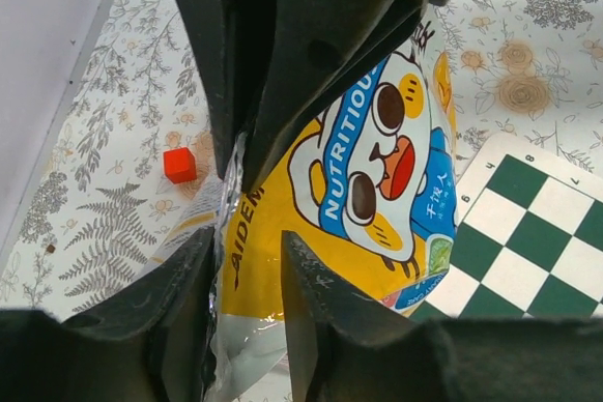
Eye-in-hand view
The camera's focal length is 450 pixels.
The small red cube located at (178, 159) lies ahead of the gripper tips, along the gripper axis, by 21.3 cm.
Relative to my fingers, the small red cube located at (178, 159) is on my left.
